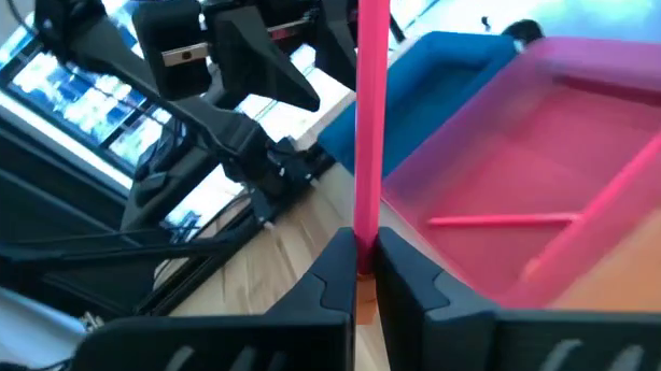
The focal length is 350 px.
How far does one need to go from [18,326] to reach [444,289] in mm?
3322

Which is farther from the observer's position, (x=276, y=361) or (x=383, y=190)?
(x=383, y=190)

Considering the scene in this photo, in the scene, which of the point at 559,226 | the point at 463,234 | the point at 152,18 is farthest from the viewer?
the point at 463,234

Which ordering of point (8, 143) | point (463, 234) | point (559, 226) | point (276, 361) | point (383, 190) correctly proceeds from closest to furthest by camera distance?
point (276, 361) < point (559, 226) < point (463, 234) < point (383, 190) < point (8, 143)

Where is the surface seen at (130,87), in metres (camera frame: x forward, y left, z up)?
(0.483, 0.277, 0.136)

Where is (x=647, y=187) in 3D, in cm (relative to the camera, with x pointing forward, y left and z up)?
(27.7, -25.9, -0.2)

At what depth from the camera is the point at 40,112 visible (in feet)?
9.18

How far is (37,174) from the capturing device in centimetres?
249.9

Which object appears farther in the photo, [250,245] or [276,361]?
[250,245]

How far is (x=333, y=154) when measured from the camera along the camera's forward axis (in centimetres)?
57.3

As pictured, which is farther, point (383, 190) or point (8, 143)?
point (8, 143)

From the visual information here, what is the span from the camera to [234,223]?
0.66 m

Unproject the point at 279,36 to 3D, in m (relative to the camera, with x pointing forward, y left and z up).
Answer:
(0.244, 0.036, 0.105)

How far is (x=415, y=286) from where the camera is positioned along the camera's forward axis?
0.221ft

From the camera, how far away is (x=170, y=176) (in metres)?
0.92

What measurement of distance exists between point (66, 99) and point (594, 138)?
359.6 centimetres

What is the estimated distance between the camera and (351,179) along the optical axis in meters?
0.55

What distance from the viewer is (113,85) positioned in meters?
0.48

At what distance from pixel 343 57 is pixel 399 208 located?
0.22 metres

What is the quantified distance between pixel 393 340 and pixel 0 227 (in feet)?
10.05

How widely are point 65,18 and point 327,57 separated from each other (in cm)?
40.0

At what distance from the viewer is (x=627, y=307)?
241 millimetres

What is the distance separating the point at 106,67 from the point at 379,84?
51.7 centimetres
